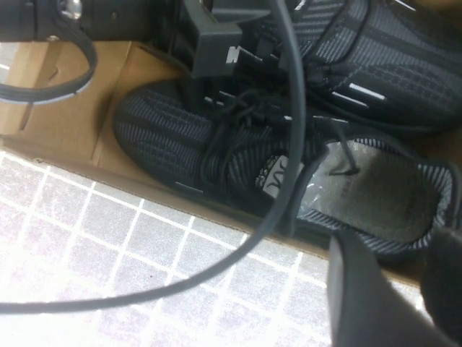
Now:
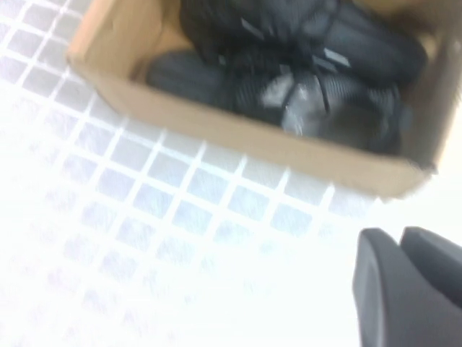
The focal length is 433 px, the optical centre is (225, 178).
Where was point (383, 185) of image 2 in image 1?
hidden
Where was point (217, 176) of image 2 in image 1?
[215, 249]
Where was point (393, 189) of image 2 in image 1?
hidden
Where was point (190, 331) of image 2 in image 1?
out of view
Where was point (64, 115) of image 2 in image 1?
[25, 174]
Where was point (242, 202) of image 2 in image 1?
[248, 282]
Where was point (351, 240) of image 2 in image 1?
hidden
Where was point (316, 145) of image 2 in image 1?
hidden
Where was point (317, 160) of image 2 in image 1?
hidden
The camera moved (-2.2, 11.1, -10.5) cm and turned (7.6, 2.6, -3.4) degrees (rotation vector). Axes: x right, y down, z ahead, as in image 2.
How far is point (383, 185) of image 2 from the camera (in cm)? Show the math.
In image 1: hidden, so can't triangulate
Depth by eye ≈ 40.2 cm
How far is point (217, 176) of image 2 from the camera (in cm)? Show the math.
In image 1: (215, 249)
Lens distortion: small
With the camera's turn undone = (215, 249) rotated by (-7.6, -2.6, 3.4) degrees = (189, 309)
Parallax in y = 309 - 176 = 133 px
Pixels from centre = 309 - 178 = 131 px
Depth = (focal length · move down - pixels from centre · move ahead) / parallax = (433 · 11.1 - 131 · (-10.5)) / 133 = (4806.3 - (-1375.5)) / 133 = 6181.8 / 133 = 46.5 cm
